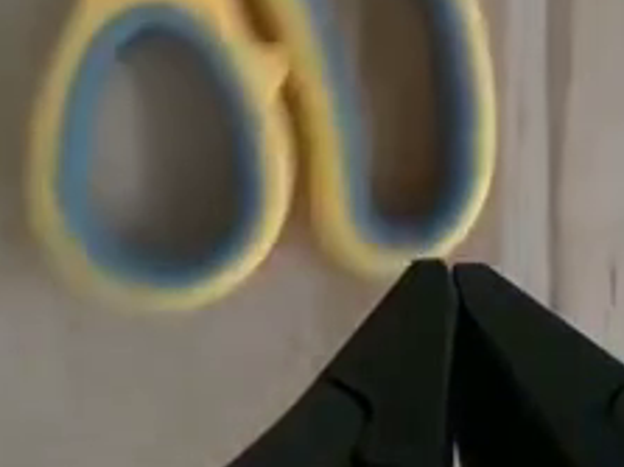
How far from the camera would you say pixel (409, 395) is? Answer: 7.2 cm from the camera.
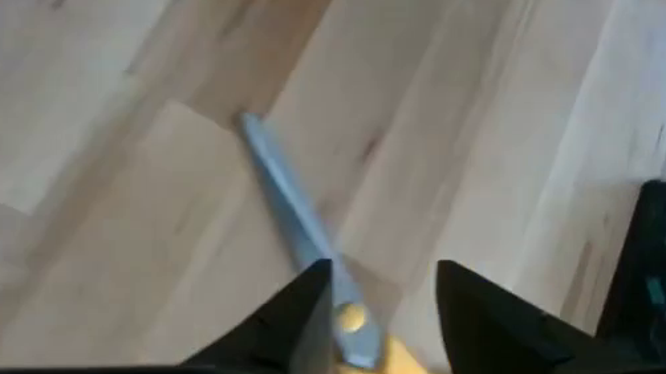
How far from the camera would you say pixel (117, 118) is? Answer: 12.8 cm from the camera.
